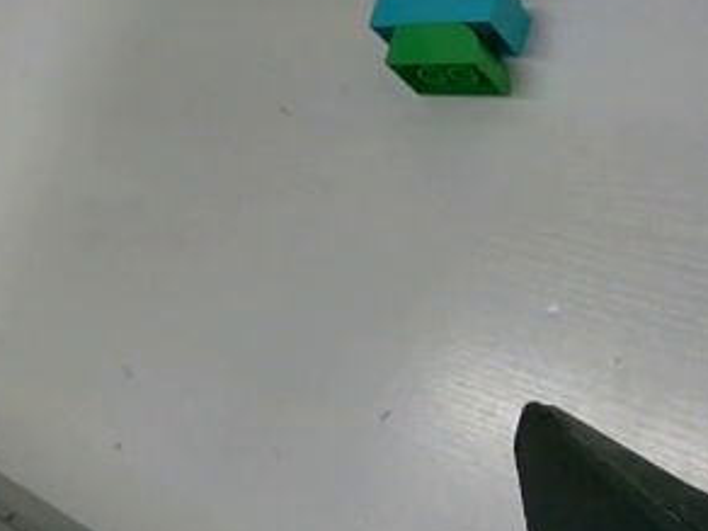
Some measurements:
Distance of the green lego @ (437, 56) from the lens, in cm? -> 40.2
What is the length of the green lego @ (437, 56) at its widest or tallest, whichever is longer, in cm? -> 4.9
